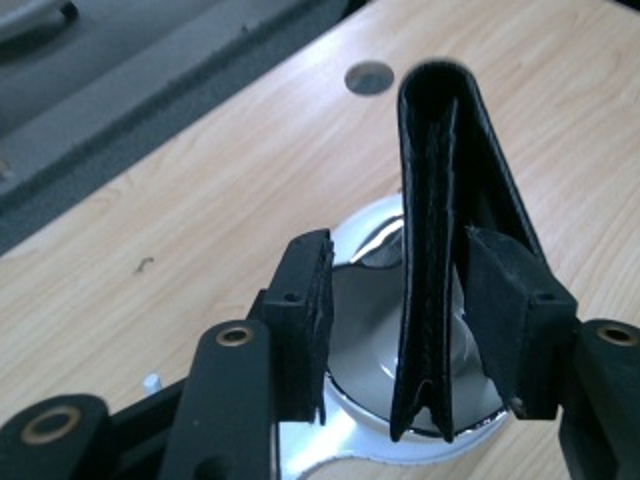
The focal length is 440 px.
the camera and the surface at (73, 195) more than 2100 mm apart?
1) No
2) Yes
1
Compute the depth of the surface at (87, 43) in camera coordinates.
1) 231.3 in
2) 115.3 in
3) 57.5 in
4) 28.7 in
3
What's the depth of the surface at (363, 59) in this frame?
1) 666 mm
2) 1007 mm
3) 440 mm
3
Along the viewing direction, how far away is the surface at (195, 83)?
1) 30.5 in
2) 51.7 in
2
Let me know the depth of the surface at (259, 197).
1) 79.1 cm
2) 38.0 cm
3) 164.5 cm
2
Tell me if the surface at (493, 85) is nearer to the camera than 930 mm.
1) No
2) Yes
2
